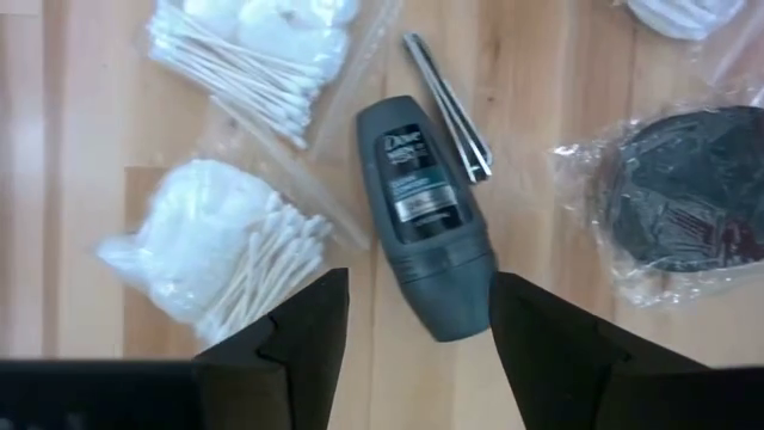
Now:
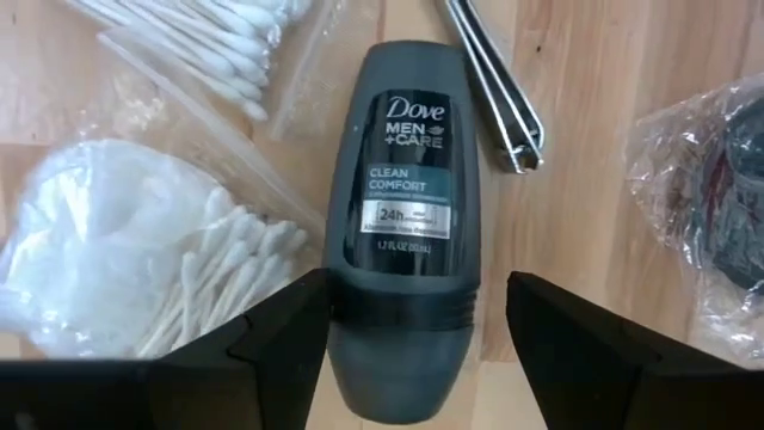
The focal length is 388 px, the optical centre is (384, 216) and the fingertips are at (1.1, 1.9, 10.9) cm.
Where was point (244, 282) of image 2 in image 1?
[290, 255]
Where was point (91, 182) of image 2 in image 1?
[199, 183]
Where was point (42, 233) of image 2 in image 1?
[168, 215]
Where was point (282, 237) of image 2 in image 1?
[316, 225]
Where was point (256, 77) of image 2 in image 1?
[301, 119]
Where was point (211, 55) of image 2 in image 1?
[275, 107]
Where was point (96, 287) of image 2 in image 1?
[196, 251]
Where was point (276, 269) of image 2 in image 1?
[312, 247]
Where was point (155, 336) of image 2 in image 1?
[226, 295]
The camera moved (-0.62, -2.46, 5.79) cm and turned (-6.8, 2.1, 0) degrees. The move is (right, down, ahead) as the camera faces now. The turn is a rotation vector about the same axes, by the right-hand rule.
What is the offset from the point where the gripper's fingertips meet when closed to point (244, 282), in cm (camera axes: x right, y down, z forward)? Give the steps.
In image 1: (290, 255)
Lens distortion: small
With the camera's turn undone = (290, 255) rotated by (6.8, -2.1, 0) degrees = (275, 209)
Parallax in y = 209 - 282 = -73 px
Pixels from centre = 209 - 216 = -7 px
Depth = (focal length * move down - pixels from centre * move ahead) / parallax = (388 * (-2.46) - (-7) * 5.79) / (-73) = (-954.48 - (-40.53)) / (-73) = -913.95 / (-73) = 12.5 cm
Right of the camera = (x - centre x) * depth / focal length = (244 - 384) * 12.5 / 388 = -4.5 cm
Down from the camera = (y - centre y) * depth / focal length = (282 - 216) * 12.5 / 388 = 2.1 cm
From the fingertips = (right, down, depth) - fingertips = (-4.5, 2.1, 12.5) - (1.1, 1.9, 10.9) = (-5.6, 0.2, 1.6) cm
Would the fingertips close on that exact spot? no
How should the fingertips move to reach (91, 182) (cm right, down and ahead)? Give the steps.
In image 1: (199, 183)
Lens distortion: small
With the camera's turn undone = (199, 183) rotated by (6.8, -2.1, 0) degrees = (178, 135)
Parallax in x = 178 - 91 = 87 px
Pixels from centre = 178 - 384 = -206 px
Depth = (focal length * move right - pixels from centre * move ahead) / parallax = (388 * (-0.62) - (-206) * 5.79) / 87 = (-240.56 - (-1192.74)) / 87 = 952.18 / 87 = 10.9 cm
Right of the camera = (x - centre x) * depth / focal length = (91 - 384) * 10.9 / 388 = -8.2 cm
Down from the camera = (y - centre y) * depth / focal length = (182 - 216) * 10.9 / 388 = -1.0 cm
From the fingertips = (right, down, depth) - fingertips = (-8.2, -1.0, 10.9) - (1.1, 1.9, 10.9) = (-9.3, -2.9, 0.0) cm
Would the fingertips close on that exact spot? no
